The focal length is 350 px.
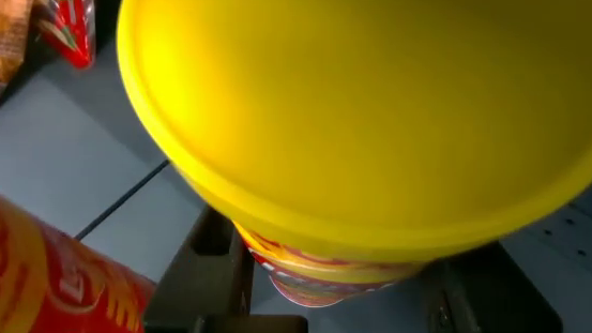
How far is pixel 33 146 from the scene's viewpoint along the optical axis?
0.321 metres

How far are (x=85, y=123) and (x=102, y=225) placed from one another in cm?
11.2

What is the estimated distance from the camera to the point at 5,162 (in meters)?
0.312

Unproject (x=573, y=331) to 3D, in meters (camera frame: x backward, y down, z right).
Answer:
(-0.237, 0.112, 0.189)

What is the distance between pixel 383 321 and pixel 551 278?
0.429 feet

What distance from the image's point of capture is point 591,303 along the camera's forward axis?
0.808 ft

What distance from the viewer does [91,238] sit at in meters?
0.276

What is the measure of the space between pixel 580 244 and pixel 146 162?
0.347 metres

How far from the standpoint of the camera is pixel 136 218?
284mm

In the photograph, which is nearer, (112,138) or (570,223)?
(570,223)

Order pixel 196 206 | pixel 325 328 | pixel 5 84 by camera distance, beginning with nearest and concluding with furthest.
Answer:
pixel 325 328
pixel 196 206
pixel 5 84

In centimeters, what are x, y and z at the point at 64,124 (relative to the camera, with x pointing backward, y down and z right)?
(-33.4, -3.9, -21.9)

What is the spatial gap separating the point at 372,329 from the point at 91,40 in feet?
1.229

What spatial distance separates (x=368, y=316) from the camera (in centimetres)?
24.3

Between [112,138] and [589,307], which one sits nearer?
[589,307]

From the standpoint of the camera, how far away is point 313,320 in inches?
9.50

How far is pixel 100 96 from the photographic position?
1.153 feet

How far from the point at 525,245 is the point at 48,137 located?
0.419 m

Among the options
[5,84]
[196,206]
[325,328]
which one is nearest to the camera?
[325,328]

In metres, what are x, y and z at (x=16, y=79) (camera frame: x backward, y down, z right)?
(-0.363, -0.089, -0.287)

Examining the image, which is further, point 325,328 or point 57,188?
point 57,188

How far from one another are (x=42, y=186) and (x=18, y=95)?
120mm

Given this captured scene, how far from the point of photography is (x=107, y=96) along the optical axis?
0.352 metres
